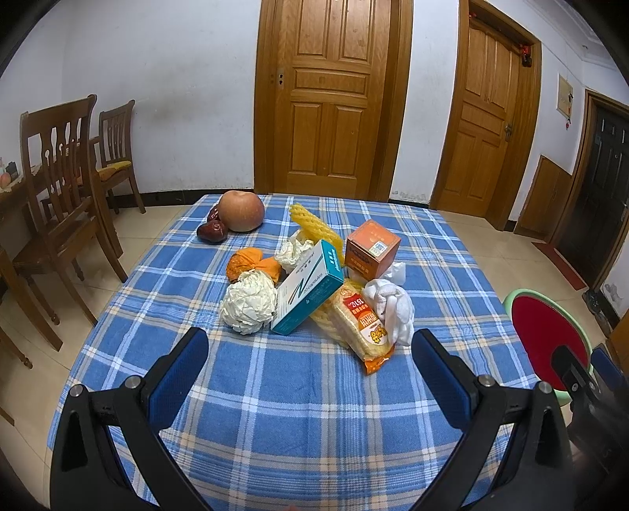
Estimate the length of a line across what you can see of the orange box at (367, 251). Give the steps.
Actual size ≈ 5.6 cm
Edges: (355, 270), (385, 228)
Apparent size = √((385 − 355)² + (270 − 228)²) = 52 px
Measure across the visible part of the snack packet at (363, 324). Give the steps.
Actual size ≈ 3.8 cm
Edges: (343, 339), (376, 316)
Apparent size = √((376 − 343)² + (339 − 316)²) = 40 px
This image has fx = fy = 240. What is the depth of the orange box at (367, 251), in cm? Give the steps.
Depth = focal length × actual size ÷ apparent size = 240 × 5.6 ÷ 52 = 25.8 cm
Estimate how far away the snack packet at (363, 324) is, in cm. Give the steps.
Depth = focal length × actual size ÷ apparent size = 240 × 3.8 ÷ 40 = 22.8 cm
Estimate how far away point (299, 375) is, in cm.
19.6
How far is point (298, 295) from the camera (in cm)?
20.7
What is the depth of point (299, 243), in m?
0.283
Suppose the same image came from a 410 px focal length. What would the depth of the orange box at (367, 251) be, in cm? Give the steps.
Depth = focal length × actual size ÷ apparent size = 410 × 5.6 ÷ 52 = 44.2 cm
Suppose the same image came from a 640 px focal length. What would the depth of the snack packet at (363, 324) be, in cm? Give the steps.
Depth = focal length × actual size ÷ apparent size = 640 × 3.8 ÷ 40 = 60.8 cm
